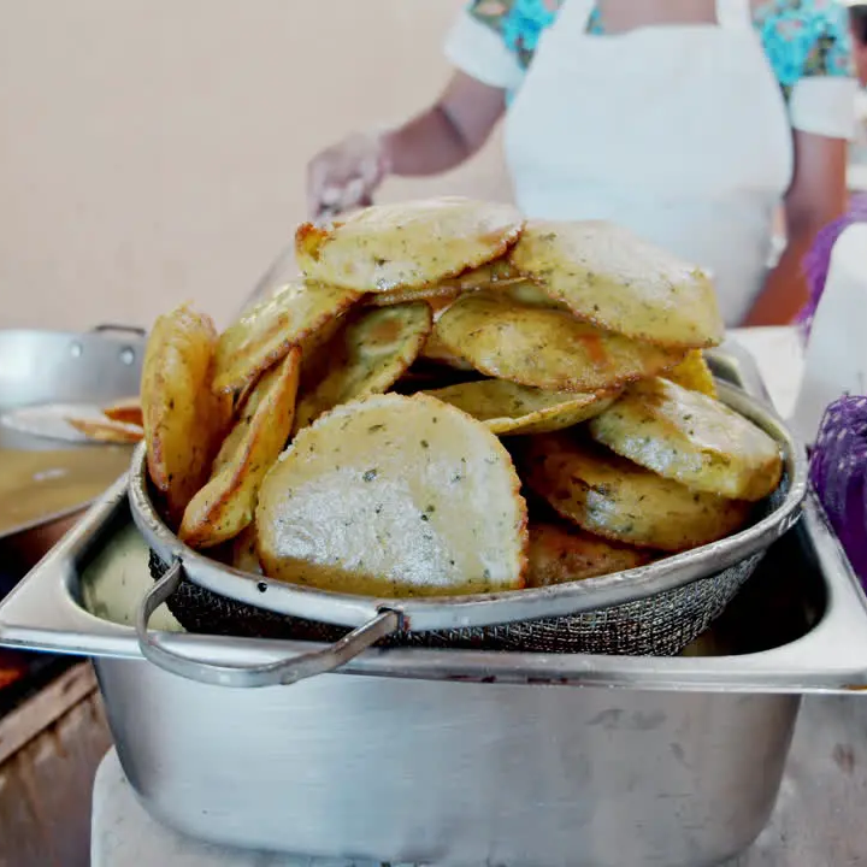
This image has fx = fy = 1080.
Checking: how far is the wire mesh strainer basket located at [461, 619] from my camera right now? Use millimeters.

360 mm.

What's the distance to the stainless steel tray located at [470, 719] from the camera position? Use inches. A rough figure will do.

15 in.

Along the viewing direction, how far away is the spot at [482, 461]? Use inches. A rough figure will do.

15 in.

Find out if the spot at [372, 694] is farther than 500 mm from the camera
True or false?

False.

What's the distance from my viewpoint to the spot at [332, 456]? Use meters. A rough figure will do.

0.40 m.

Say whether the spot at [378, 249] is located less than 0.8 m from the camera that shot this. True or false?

True.

